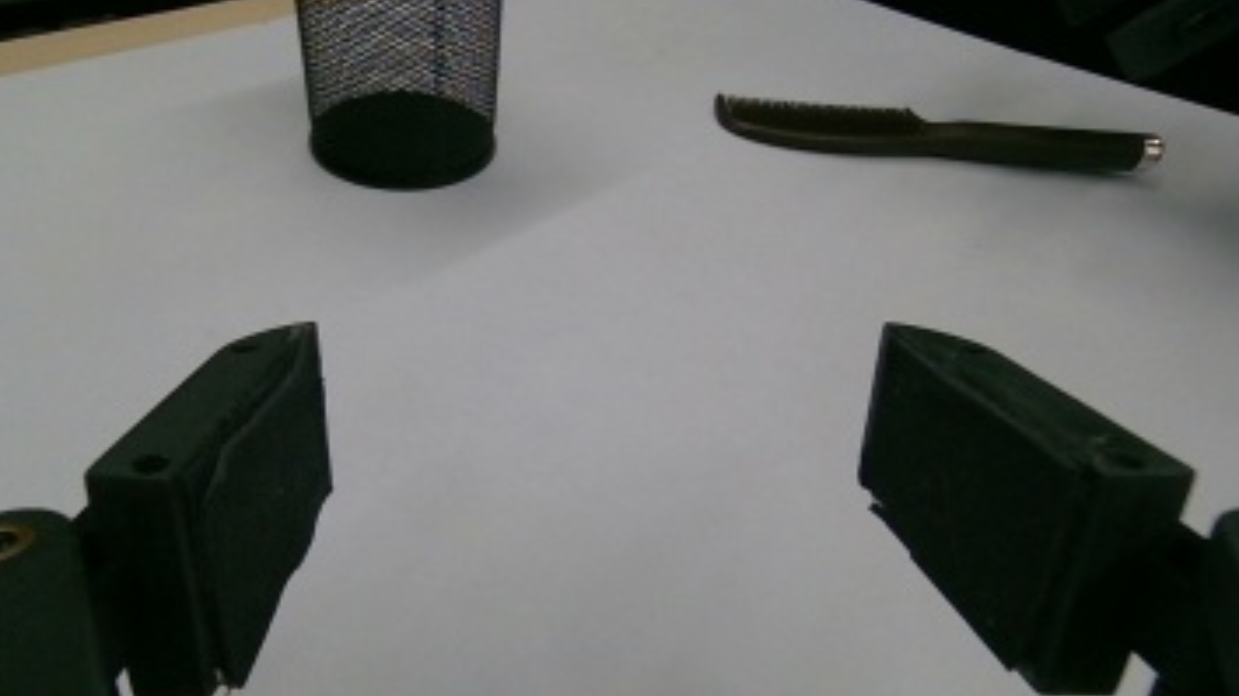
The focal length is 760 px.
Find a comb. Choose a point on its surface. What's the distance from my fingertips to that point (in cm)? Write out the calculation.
Where the fingertips would meet: at (616, 383), depth ≈ 11.2 cm
Comb: at (932, 131), depth ≈ 38.6 cm
Forward = object depth − fingertip depth = 38.6 − 11.2 = 27.4 cm
Right of the fingertips ≈ 18.6 cm
Down from the fingertips ≈ -12.4 cm
Distance = √(forward² + right² + down²) = √(27.4² + 18.6² + (-12.4)²) = 35.4 cm
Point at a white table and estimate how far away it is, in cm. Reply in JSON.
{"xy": [596, 351], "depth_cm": 25.9}
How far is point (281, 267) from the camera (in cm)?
27.5
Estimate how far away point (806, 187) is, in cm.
35.7
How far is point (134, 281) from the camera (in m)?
0.262
